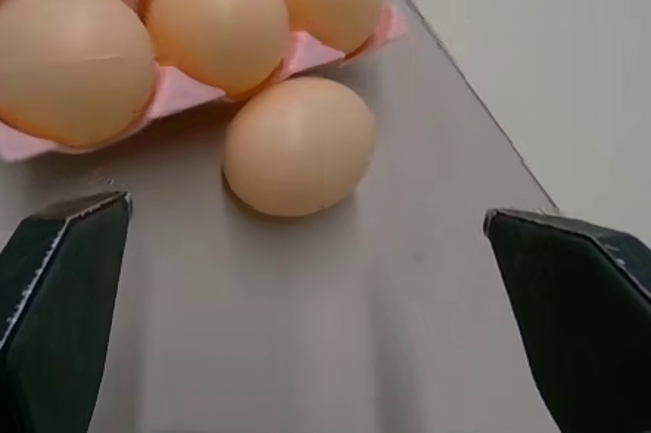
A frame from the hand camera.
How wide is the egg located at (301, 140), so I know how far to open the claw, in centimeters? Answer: Around 4.3 cm.
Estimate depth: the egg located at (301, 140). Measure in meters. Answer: Around 0.152 m.
